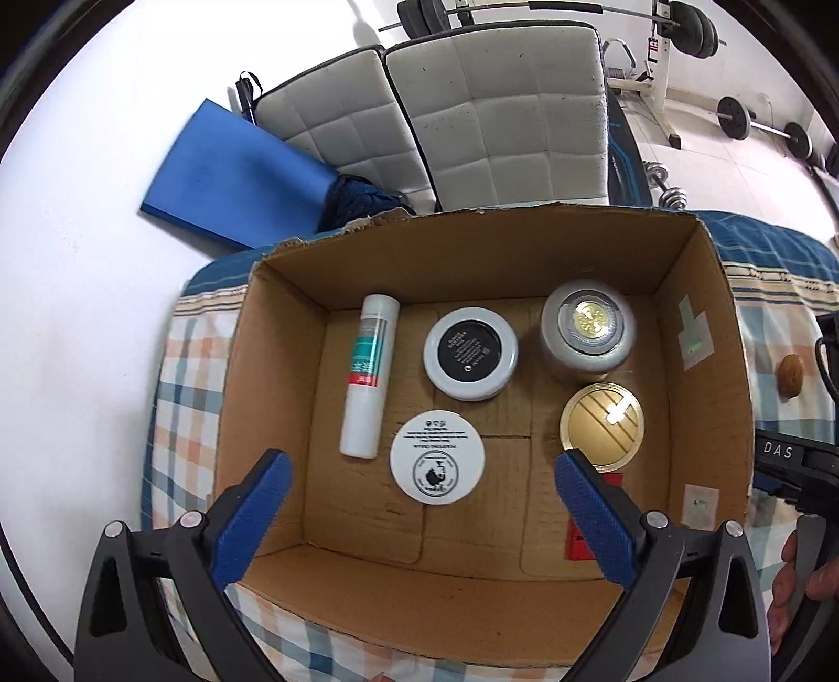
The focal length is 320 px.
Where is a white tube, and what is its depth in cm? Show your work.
Pixel: (380, 311)
Endpoints: (357, 456), (381, 295)
Apparent span = √((381 - 357)² + (456 - 295)²) = 163 px
Real span ≈ 13.8 cm
Depth = focal length × real span / apparent span = 320 × 13.8 / 163 = 27.1 cm
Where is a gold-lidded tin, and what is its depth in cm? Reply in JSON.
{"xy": [601, 420], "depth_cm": 19.5}
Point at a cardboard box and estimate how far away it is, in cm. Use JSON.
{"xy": [473, 578], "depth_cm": 21.3}
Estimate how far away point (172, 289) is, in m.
0.51
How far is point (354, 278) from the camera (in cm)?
26.4
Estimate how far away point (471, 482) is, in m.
0.21
